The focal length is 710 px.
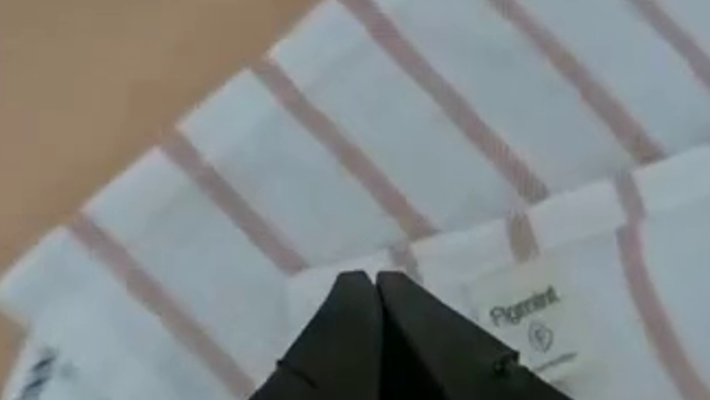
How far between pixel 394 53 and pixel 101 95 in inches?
3.26

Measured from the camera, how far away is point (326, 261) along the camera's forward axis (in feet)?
0.64

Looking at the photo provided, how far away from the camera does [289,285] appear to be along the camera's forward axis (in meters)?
0.19

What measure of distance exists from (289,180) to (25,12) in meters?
0.09

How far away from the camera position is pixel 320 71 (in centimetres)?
19.9

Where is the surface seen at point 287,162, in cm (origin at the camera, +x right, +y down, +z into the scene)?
(-1.9, -1.0, 19.6)

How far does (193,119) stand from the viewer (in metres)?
0.19

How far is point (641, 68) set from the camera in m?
0.21

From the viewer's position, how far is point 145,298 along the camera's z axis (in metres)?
0.19

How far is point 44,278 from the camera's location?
0.19m

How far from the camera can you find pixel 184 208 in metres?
0.19

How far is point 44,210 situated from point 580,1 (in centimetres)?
16.3

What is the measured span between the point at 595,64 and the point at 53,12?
15.5 centimetres

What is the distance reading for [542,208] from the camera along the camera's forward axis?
20.3 centimetres

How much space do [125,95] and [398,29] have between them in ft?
0.26

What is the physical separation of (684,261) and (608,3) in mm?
77

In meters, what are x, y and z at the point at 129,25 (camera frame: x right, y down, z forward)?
(-0.063, -0.049, 0.194)

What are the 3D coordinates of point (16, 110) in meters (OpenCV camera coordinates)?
(-0.094, -0.025, 0.189)
